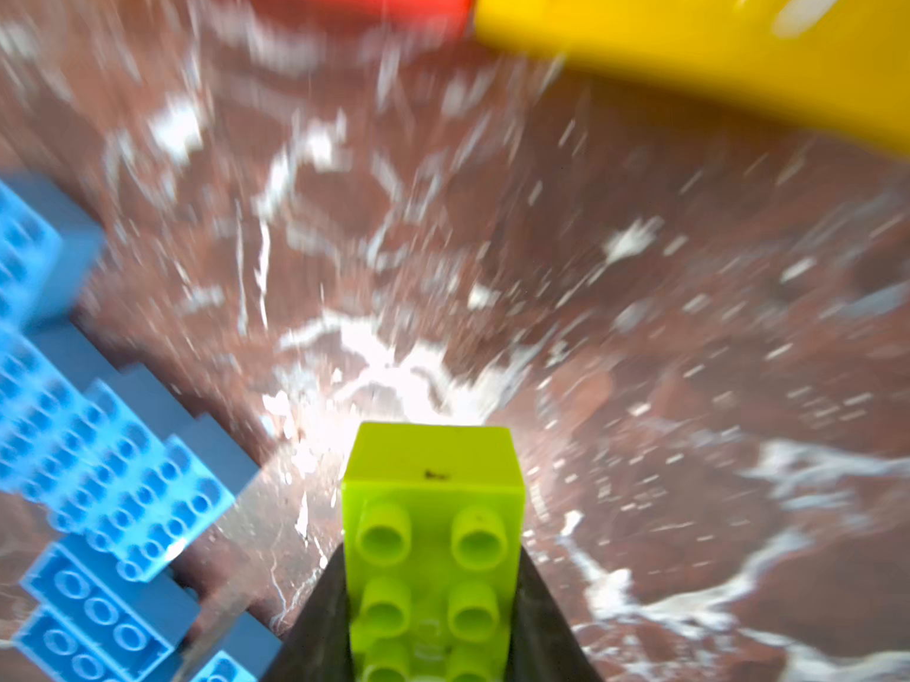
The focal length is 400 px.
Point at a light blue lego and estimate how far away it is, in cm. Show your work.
Location: (133, 620)
Opposite edges: (54, 542), (173, 652)
Apparent span = sqrt((173 - 54)**2 + (652 - 542)**2) = 162 px
Physical span ~ 6.6 cm
Distance from the camera = focal length * physical span / apparent span = 400 * 6.6 / 162 = 16.3 cm
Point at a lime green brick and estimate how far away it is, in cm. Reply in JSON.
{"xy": [432, 493], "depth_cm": 6.7}
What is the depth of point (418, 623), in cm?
7.3
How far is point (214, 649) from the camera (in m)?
0.180
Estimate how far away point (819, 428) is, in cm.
13.5
